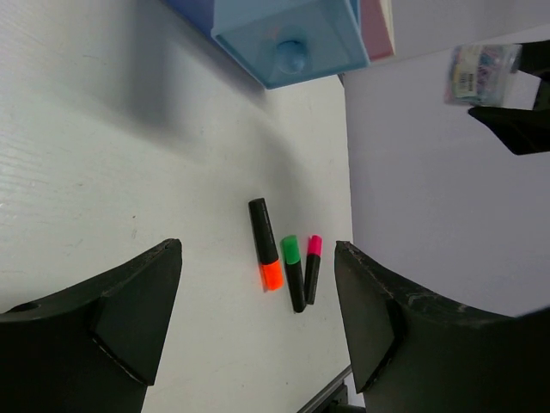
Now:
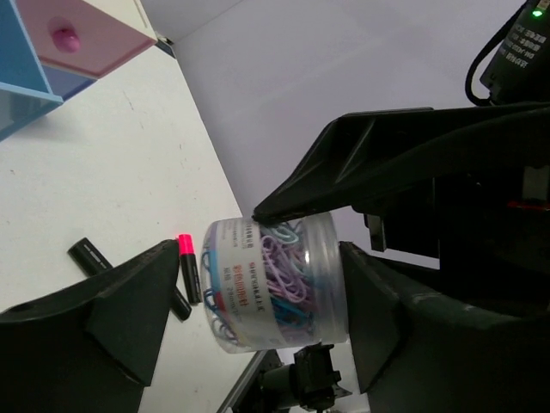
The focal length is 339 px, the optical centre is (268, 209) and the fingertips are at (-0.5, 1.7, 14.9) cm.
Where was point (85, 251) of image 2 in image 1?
[261, 209]
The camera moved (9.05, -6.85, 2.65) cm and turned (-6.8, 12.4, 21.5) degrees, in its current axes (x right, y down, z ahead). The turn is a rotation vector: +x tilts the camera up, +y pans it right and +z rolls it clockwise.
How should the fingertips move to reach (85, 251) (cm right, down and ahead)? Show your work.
Match in image 1: (261, 209)
Lens distortion: small
Without the rotation = (261, 209) rotated by (6.8, -12.4, -21.5) degrees = (180, 185)
Disparity in x = 180 - 85 = 95 px
Pixels from centre = 180 - 268 = -88 px
Depth = (focal length · move right - pixels from centre · move ahead) / disparity = (339 · 9.05 - (-88) · 2.65) / 95 = (3067.95 - (-233.2)) / 95 = 3301.15 / 95 = 34.7 cm
Right of the camera ≈ -19.0 cm
Down from the camera ≈ 4.3 cm
From the fingertips = (right, down, depth) - fingertips = (-19.0, 4.3, 34.7) - (-0.5, 1.7, 14.9) = (-18.5, 2.6, 19.8) cm
If I closed now, would that point be between the fingertips? no
